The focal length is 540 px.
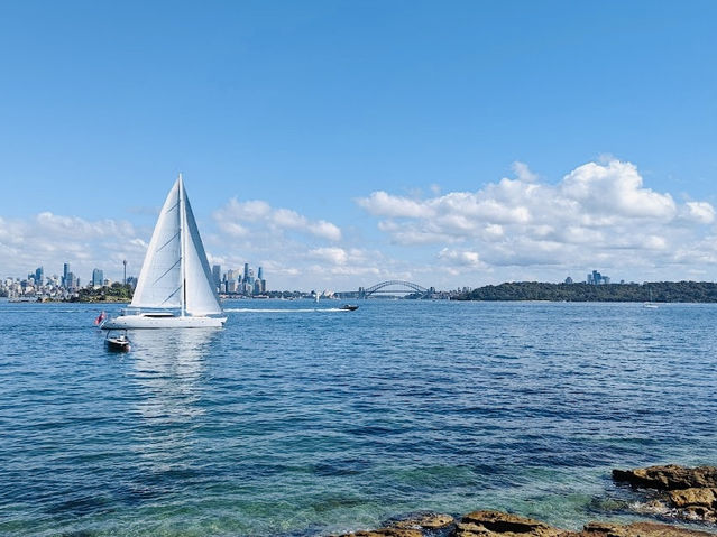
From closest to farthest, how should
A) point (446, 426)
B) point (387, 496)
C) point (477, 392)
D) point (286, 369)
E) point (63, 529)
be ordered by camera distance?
point (63, 529) → point (387, 496) → point (446, 426) → point (477, 392) → point (286, 369)

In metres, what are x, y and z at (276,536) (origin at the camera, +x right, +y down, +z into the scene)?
(-2.34, 7.68, 15.35)

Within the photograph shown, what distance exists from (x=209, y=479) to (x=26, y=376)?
108 ft

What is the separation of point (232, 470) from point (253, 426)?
6.65m

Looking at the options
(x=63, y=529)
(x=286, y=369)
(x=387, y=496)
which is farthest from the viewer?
(x=286, y=369)

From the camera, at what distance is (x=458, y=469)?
21.0m

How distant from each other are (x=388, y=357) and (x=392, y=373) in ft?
42.9

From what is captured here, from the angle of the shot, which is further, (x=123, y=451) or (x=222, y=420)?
(x=222, y=420)

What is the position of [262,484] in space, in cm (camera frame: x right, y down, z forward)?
(-347, 780, 1931)

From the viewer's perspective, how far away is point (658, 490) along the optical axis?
60.4ft

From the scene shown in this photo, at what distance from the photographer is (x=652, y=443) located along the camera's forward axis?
81.4 ft

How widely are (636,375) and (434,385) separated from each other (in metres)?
19.5

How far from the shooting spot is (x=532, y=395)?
119ft

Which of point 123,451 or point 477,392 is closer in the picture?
point 123,451

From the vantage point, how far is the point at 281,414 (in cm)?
3028

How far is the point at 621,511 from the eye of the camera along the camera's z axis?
55.2 ft

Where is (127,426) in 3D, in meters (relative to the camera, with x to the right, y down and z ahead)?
(-11.70, 8.03, 27.21)

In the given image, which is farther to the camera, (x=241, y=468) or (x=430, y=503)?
(x=241, y=468)

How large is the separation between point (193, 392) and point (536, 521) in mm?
27329

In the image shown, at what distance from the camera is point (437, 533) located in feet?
49.8

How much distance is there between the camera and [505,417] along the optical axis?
97.0ft

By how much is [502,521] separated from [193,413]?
20.5 m

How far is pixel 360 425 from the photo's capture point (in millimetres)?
27556
